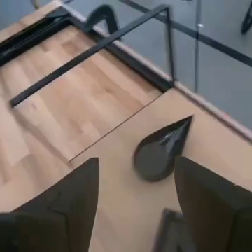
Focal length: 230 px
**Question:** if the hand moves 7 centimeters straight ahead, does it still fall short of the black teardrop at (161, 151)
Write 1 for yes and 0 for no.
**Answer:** 1

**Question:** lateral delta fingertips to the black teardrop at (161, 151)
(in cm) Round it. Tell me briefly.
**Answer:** Something like 4 centimeters to the right.

